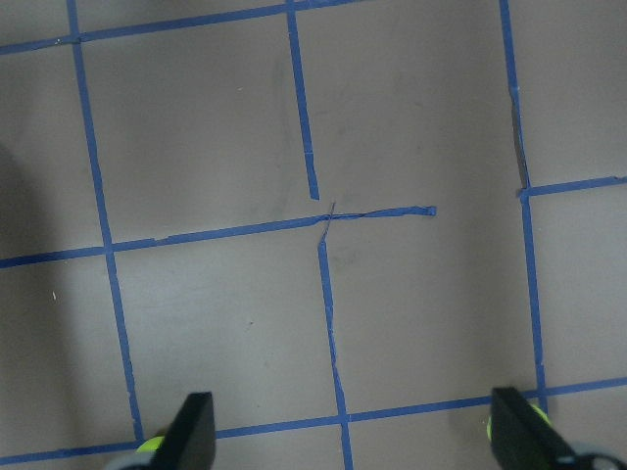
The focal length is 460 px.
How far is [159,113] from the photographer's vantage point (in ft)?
1.686

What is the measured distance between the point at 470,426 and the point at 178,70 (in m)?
0.535

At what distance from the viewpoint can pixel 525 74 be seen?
510 mm

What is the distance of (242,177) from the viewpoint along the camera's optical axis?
520mm

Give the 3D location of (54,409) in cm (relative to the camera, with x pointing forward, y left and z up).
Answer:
(54.2, 31.1, -20.8)

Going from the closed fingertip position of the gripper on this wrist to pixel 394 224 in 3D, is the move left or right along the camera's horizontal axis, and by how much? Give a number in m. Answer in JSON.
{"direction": "right", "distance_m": 0.079}

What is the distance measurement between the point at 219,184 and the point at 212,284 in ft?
0.381

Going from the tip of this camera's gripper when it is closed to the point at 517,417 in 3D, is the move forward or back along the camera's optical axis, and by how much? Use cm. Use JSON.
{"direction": "back", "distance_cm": 3.5}

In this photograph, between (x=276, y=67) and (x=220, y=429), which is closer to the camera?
(x=276, y=67)

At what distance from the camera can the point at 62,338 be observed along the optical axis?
0.535m

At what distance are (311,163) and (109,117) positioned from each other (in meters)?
0.234

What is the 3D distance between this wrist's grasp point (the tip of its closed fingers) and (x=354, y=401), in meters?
0.407

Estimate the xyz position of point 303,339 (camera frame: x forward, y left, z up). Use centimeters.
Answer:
(53.5, 1.4, -12.1)

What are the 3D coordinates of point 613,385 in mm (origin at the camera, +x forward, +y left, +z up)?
(538, -356, -177)

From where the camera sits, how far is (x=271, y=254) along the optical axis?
527 millimetres

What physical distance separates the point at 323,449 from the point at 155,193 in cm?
36.3

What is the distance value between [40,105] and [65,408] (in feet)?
1.169

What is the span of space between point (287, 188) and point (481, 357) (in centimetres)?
30.2

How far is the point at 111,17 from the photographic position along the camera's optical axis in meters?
0.505

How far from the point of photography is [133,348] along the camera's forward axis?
1.758ft

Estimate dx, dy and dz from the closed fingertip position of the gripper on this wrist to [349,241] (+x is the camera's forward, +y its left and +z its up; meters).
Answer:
(0.365, -0.028, 0.052)

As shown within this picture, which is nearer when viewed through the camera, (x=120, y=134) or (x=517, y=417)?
(x=517, y=417)

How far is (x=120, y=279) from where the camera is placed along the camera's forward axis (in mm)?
529

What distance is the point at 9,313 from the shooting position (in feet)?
1.745
